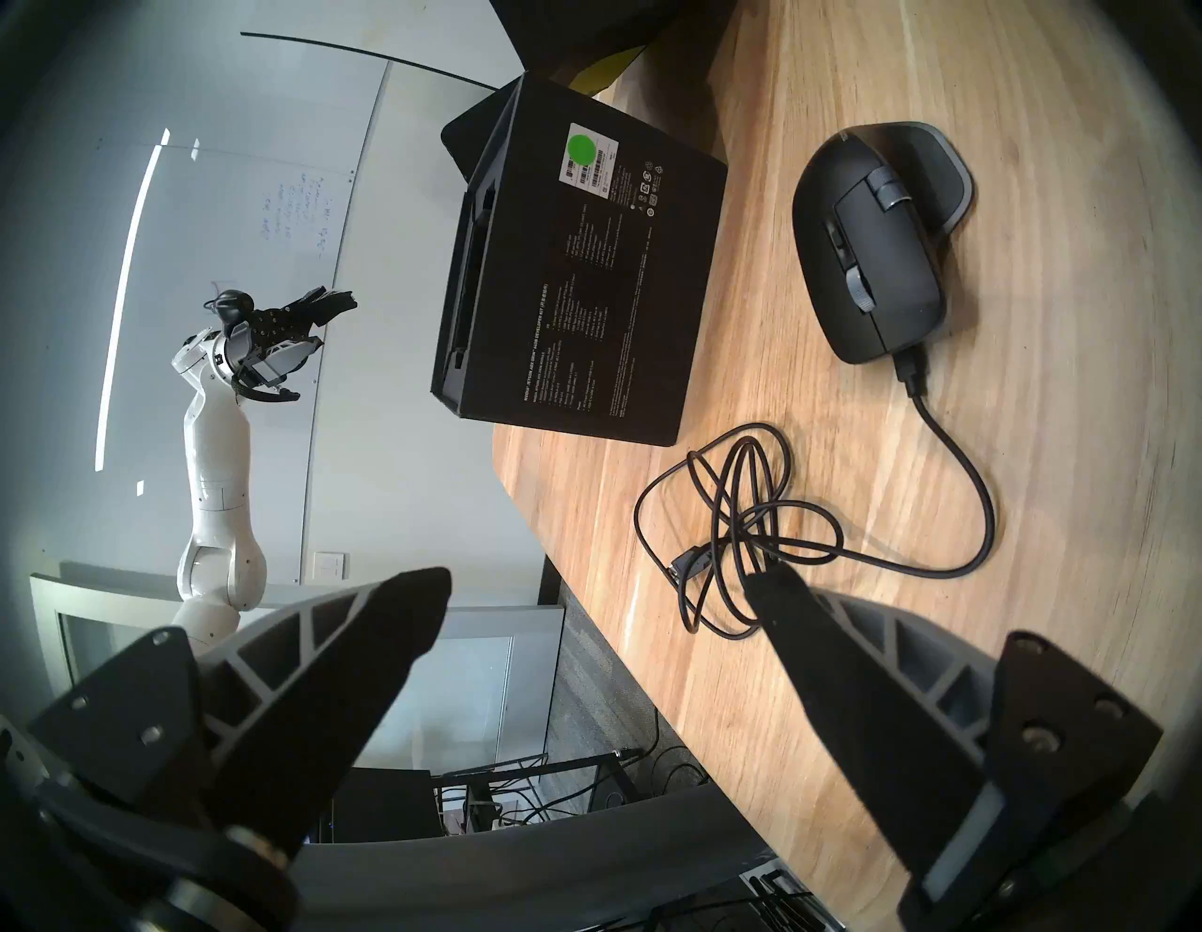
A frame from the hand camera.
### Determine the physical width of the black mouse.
I'd estimate 6.3 cm.

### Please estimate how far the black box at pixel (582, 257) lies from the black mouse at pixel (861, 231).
Best guess: 16.1 cm.

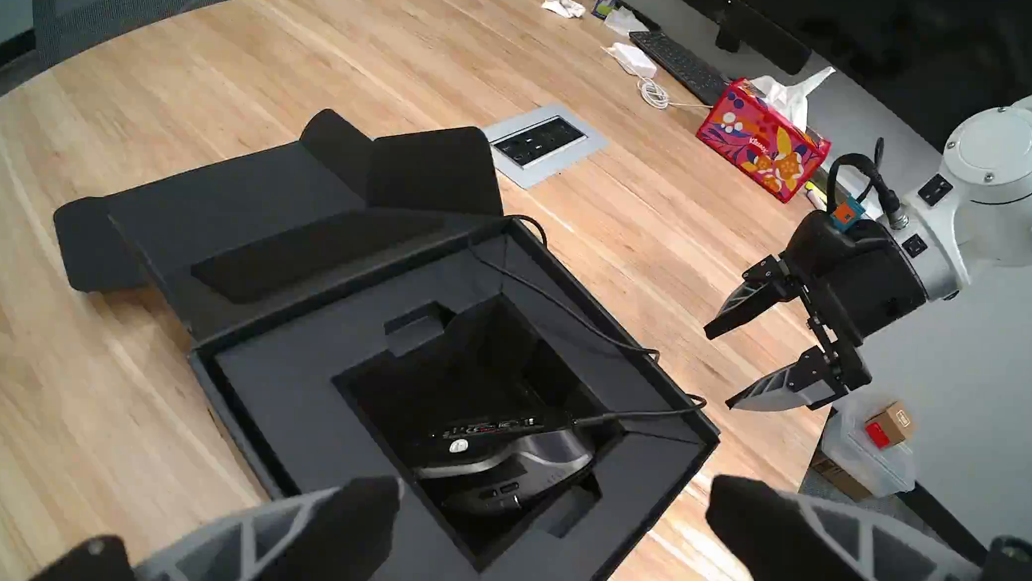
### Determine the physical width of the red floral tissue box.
I'd estimate 12.2 cm.

